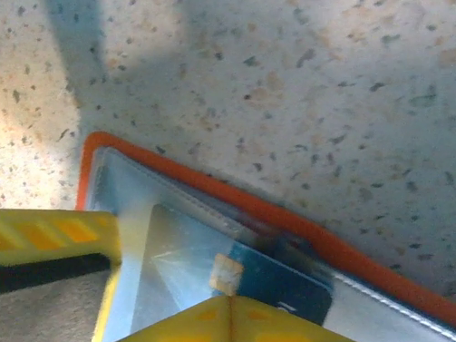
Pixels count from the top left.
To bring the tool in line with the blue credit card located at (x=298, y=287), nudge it right.
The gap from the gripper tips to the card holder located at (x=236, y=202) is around 3 cm.
